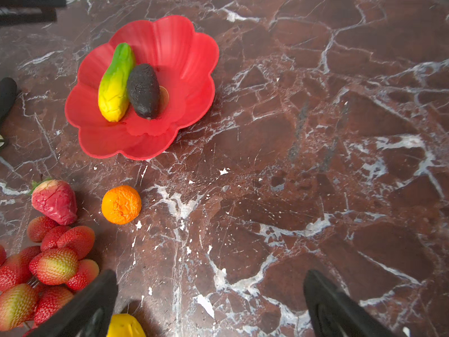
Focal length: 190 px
**Name the object, the avocado or the yellow fruit at column 124, row 327, that is farther from the gripper's fingertips.**
the avocado

**With a reach of 0.1 meters from the fingertips, would the gripper be able to touch the fruit bowl at column 180, row 52 without moving the arm?**
no

